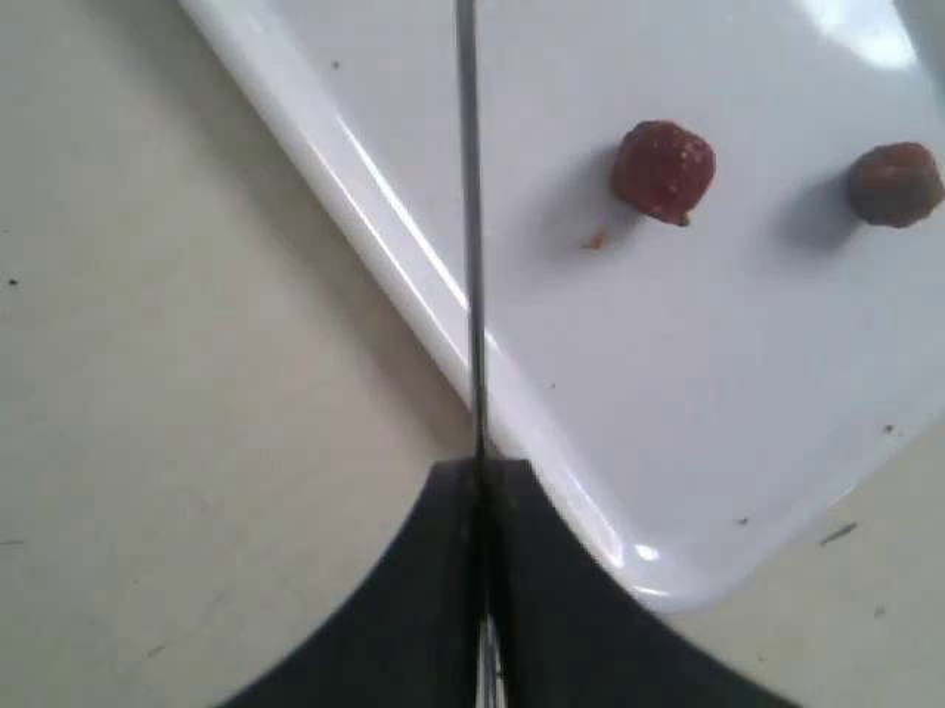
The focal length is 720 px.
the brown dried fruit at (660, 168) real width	2.5 cm
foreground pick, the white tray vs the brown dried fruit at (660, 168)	The brown dried fruit
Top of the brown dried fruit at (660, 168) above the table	2.6 cm
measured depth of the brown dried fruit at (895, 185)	20.6 cm
